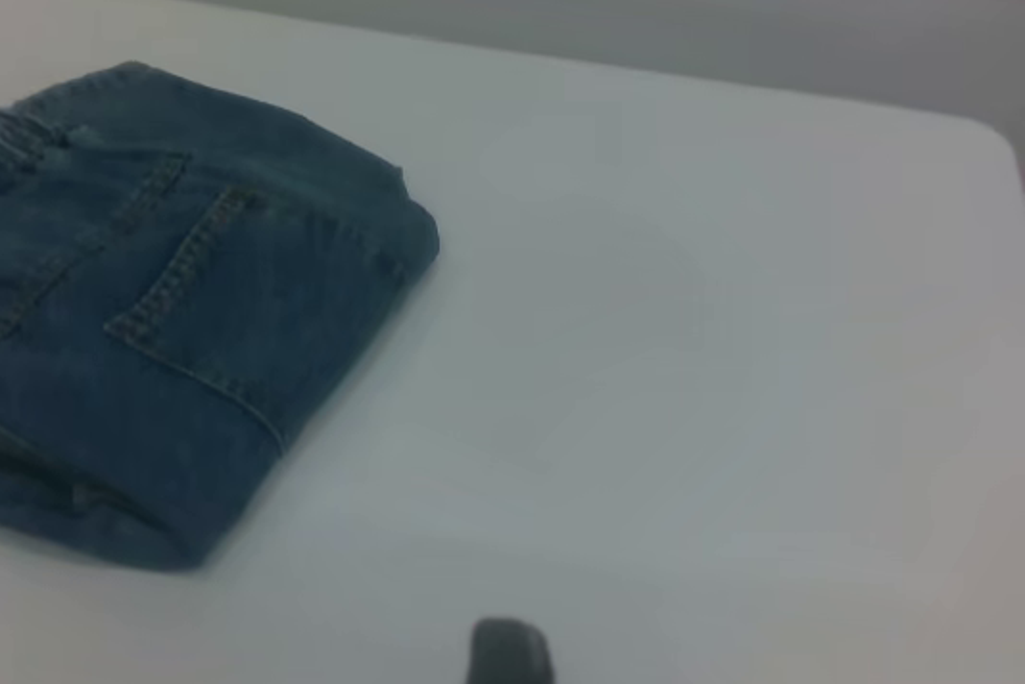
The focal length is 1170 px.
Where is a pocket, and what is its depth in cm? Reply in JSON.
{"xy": [277, 291], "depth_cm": 55.6}
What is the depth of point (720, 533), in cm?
51.9
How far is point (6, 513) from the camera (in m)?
0.484
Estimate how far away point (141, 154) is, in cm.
61.2
